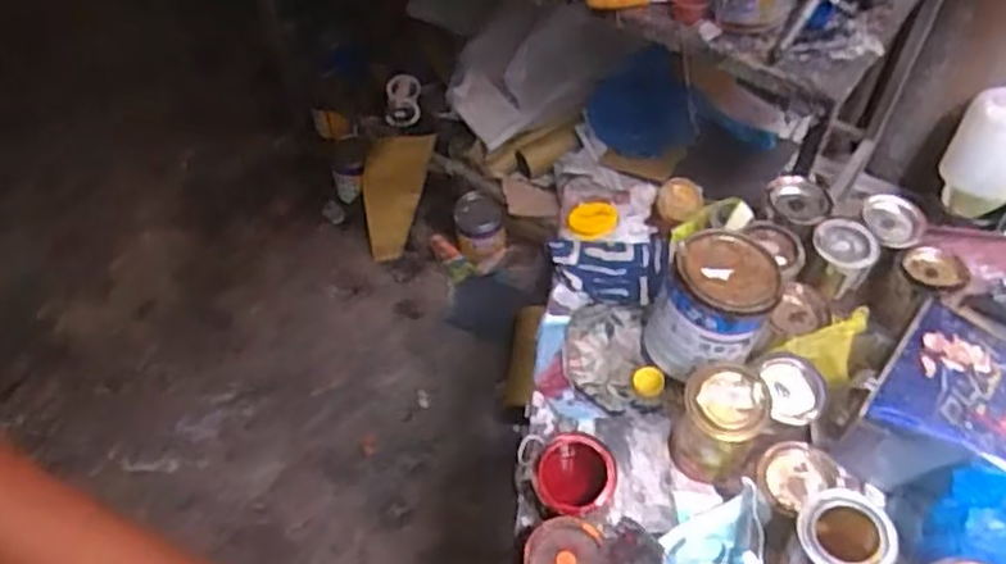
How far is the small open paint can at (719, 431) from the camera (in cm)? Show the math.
Endpoints: (713, 363), (713, 485)
Physical span ≈ 11.0 cm
Span in pixels = 485 - 363 = 122 px
Focal length ≈ 860 px
Distance = focal length · physical span / span in pixels = 860 · 11.0 / 122 = 77.5 cm
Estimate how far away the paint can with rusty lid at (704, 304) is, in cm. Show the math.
Endpoints: (745, 235), (681, 382)
Physical span ≈ 15.7 cm
Span in pixels = √((745 - 681)² + (382 - 235)²) = 160 px
Distance = focal length · physical span / span in pixels = 860 · 15.7 / 160 = 84.4 cm
